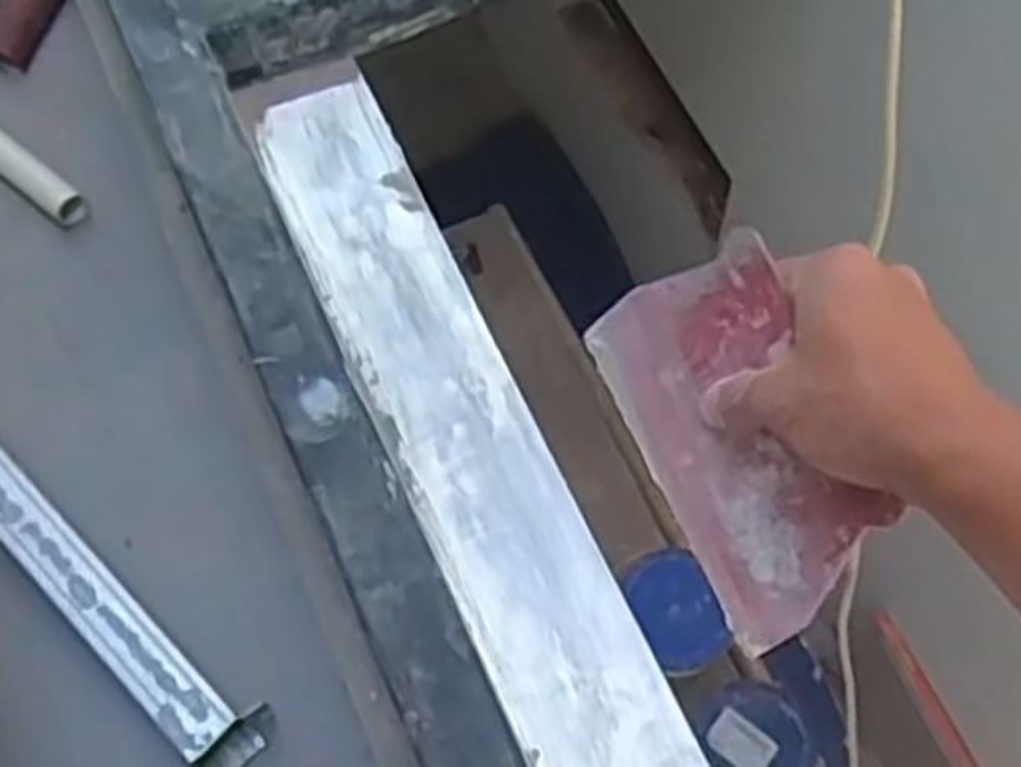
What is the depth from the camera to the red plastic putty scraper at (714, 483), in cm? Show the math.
Edges: (635, 287), (809, 625)
Physical size parallel to the image plane ≈ 16.4 cm
Size in the image = √((809 - 635)² + (625 - 287)²) = 380 px
Focal length ≈ 1160 px
Depth = focal length · physical size / size in the image = 1160 · 16.4 / 380 = 50.1 cm
